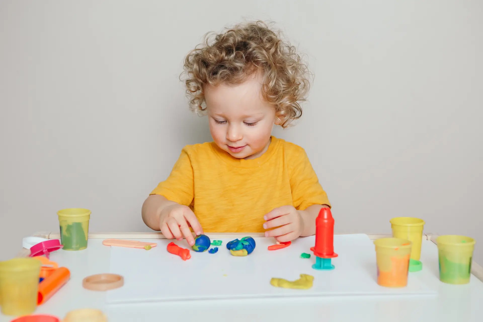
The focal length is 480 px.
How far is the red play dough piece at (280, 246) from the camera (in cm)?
89.0
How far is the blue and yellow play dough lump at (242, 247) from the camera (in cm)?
84.8
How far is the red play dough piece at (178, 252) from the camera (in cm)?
84.2
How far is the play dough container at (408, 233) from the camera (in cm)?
81.4
